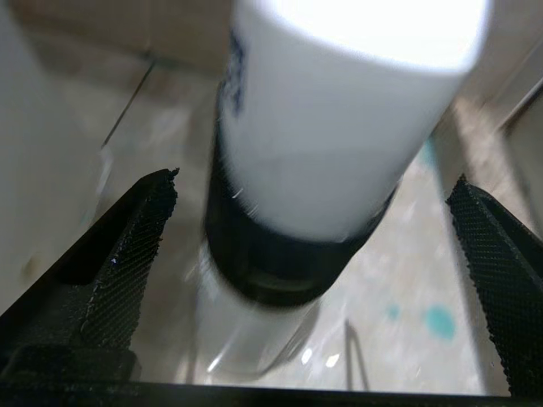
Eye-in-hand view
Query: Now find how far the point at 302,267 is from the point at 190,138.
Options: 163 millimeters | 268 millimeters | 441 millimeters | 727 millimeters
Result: 268 millimeters
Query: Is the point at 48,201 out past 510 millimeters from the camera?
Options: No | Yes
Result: No
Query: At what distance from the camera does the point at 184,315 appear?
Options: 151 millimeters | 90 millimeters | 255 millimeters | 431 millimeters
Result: 255 millimeters
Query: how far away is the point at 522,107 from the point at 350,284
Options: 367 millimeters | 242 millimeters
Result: 242 millimeters
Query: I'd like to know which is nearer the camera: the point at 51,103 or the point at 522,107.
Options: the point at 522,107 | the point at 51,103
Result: the point at 51,103
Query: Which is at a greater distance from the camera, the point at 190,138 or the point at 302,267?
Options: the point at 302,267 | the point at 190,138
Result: the point at 190,138
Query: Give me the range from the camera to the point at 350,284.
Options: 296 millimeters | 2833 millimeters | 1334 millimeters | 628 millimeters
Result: 296 millimeters
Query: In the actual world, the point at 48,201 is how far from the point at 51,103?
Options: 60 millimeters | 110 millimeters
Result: 60 millimeters
